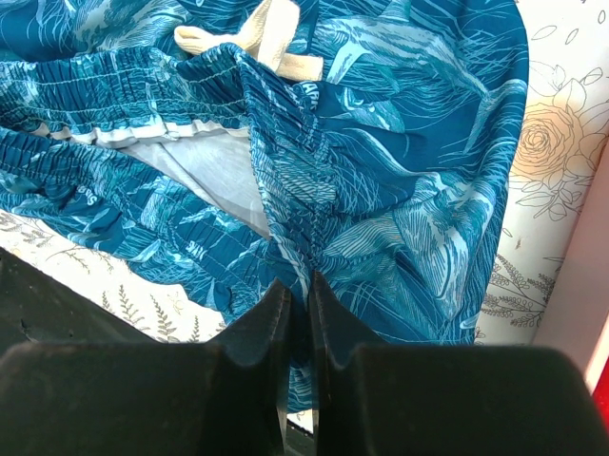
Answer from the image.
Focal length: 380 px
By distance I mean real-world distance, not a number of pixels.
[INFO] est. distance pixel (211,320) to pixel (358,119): 17.9 cm
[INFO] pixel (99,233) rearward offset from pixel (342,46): 6.9 cm
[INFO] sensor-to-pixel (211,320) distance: 28.0 cm
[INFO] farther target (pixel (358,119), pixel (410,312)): pixel (358,119)
